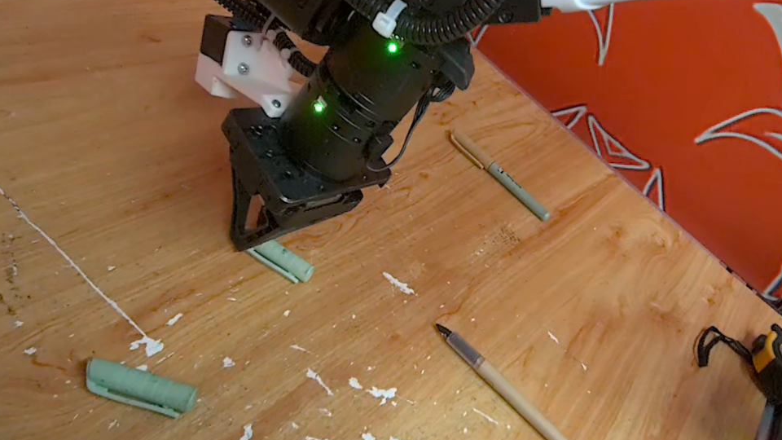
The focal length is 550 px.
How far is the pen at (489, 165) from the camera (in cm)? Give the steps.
Actual size ≈ 13.9 cm
Opposite edges: (449, 131), (549, 216)
Apparent size = sqrt((549 - 449)^2 + (216 - 131)^2) = 131 px
Distance from the camera = focal length * actual size / apparent size = 550 * 13.9 / 131 = 58.4 cm
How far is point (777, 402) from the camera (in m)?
0.526
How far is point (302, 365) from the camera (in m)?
0.360
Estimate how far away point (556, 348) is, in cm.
46.3
